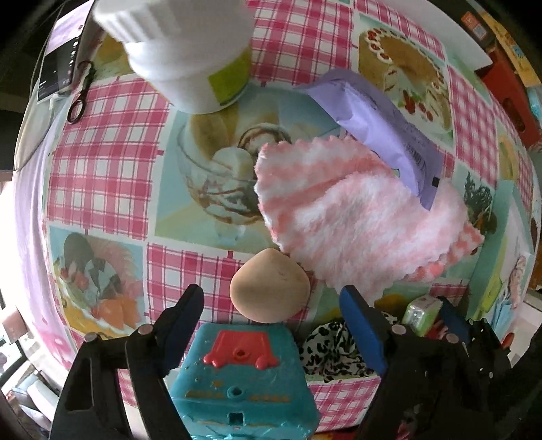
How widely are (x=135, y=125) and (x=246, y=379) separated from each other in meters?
0.175

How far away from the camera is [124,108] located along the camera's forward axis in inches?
4.22

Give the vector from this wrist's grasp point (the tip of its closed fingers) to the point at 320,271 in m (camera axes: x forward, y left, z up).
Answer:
(0.003, -0.034, 0.009)

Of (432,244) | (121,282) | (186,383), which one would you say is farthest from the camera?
(121,282)

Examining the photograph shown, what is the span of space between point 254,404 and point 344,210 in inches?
4.40

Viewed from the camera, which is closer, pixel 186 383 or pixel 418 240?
pixel 186 383

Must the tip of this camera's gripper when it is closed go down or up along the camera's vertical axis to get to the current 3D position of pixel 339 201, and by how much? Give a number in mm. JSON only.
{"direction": "up", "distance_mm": 52}

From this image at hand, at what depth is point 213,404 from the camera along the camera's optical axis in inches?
2.59

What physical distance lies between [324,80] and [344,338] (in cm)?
16.4

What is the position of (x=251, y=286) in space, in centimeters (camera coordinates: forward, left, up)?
(12.0, 1.1, -3.2)

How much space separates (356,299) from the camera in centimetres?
9.3

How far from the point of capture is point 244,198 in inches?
5.06

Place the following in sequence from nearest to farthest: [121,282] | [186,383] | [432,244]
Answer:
[186,383] < [432,244] < [121,282]

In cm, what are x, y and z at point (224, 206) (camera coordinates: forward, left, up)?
(12.9, 2.9, 1.6)

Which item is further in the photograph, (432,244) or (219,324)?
(219,324)

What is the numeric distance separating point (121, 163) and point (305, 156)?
0.413ft

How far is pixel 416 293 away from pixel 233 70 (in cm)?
21.3

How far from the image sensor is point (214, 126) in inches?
4.70

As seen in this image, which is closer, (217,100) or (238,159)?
(217,100)

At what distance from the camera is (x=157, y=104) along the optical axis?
111mm

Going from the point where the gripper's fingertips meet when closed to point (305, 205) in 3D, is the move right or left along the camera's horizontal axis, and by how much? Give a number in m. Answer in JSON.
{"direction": "right", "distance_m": 0.020}

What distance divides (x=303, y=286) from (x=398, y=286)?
8.9cm

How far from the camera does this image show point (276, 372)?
9.3cm

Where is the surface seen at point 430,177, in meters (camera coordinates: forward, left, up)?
(0.093, -0.095, 0.033)

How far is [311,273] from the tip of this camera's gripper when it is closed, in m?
0.029

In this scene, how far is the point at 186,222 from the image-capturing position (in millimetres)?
128

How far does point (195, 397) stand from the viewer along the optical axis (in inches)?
2.68
